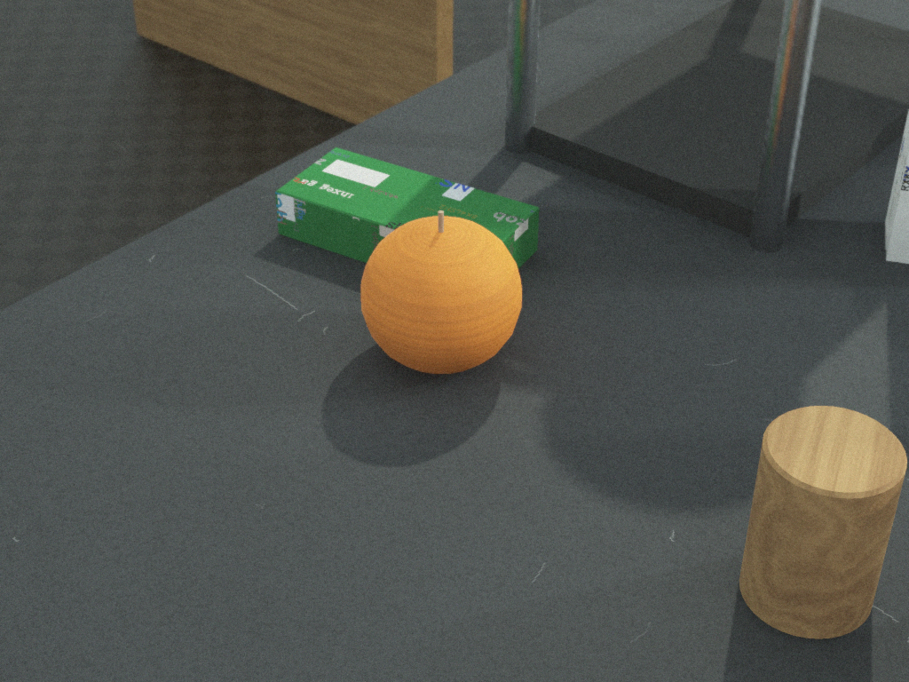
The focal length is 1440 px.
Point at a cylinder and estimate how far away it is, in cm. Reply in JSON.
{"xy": [820, 520], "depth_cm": 50.5}
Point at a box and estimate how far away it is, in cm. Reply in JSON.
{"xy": [386, 199], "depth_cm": 74.8}
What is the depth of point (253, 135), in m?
2.48
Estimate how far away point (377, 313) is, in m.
0.64
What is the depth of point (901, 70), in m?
0.90
